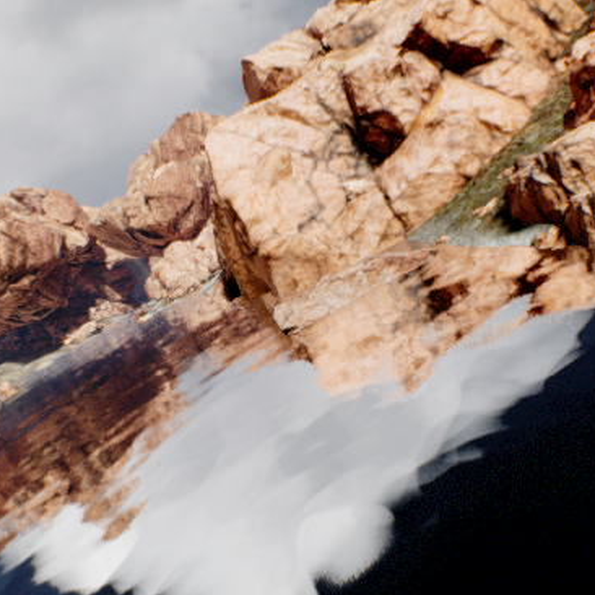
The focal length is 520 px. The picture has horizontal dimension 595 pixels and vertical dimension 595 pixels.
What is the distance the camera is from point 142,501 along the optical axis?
74.8 ft

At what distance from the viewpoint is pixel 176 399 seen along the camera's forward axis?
36.5 metres

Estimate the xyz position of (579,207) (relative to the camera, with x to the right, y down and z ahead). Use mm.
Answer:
(13868, -4341, 26646)

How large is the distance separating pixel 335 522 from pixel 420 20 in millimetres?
55211

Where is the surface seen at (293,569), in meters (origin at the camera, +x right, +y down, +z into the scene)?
(-0.12, 7.57, 13.89)

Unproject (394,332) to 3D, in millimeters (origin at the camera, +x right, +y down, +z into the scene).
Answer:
(5148, 1959, 28043)

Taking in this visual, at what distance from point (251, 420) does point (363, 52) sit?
52885 mm

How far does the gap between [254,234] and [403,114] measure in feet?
66.5

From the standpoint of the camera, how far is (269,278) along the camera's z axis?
5564 centimetres

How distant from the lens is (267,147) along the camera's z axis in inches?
2407

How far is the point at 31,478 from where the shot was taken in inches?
1383

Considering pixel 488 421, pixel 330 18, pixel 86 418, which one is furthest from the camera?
pixel 330 18

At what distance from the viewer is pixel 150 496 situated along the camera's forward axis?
22882 millimetres

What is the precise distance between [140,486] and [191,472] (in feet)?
10.5

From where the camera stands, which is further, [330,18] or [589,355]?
[330,18]

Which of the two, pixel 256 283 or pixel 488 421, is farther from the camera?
pixel 256 283

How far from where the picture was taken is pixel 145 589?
16216 millimetres

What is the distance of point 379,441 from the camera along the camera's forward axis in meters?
18.2

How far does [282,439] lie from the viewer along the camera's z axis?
2200 centimetres

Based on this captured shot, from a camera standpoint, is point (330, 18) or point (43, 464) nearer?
point (43, 464)

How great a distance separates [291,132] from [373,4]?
24795 millimetres

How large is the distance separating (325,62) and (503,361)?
54.1 meters

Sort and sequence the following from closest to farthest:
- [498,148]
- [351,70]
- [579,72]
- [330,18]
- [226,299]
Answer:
[579,72] < [498,148] < [351,70] < [226,299] < [330,18]
